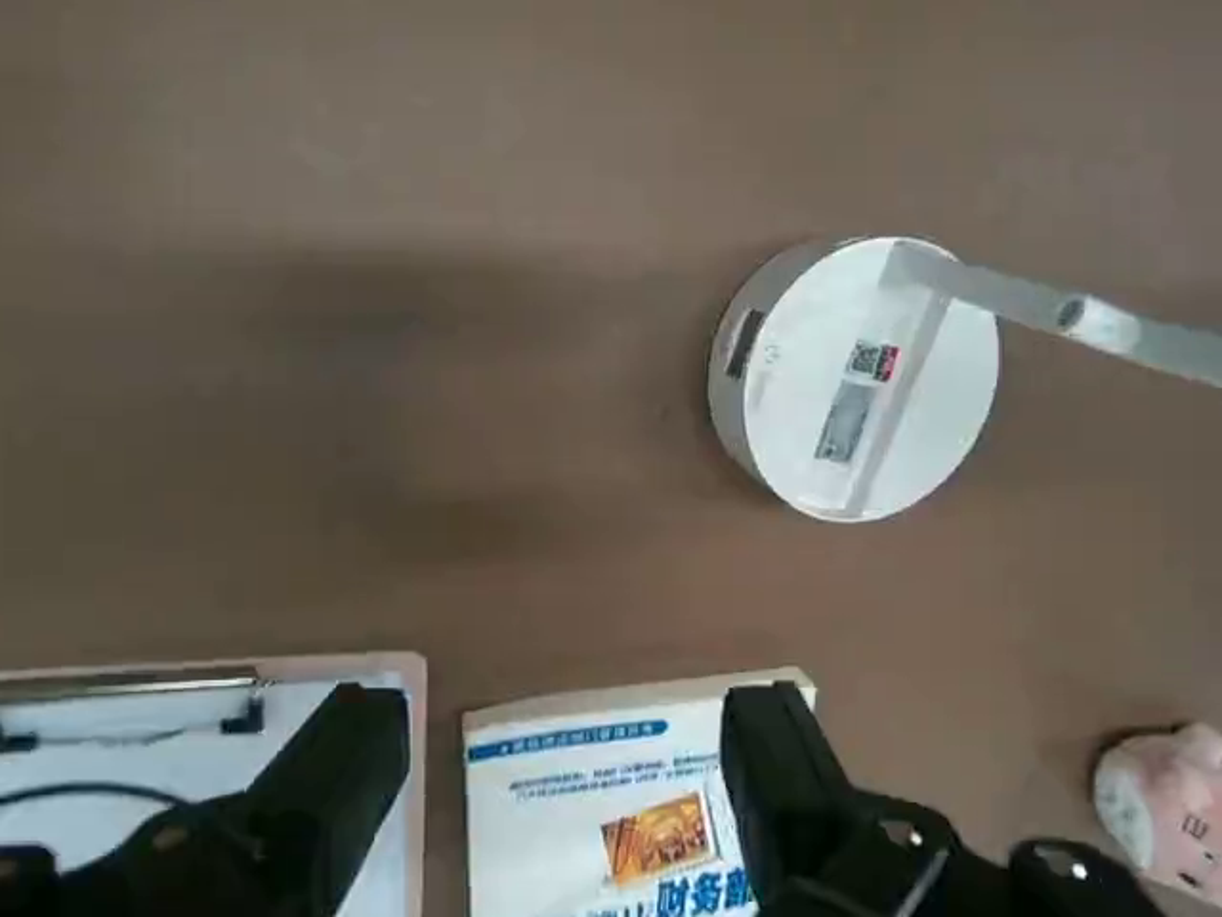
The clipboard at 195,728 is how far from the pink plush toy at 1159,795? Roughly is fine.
Approximately 50 centimeters

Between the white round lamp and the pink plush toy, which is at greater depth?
The pink plush toy

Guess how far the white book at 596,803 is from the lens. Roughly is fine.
Approximately 35 centimeters

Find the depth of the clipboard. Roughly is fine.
Approximately 29 centimeters

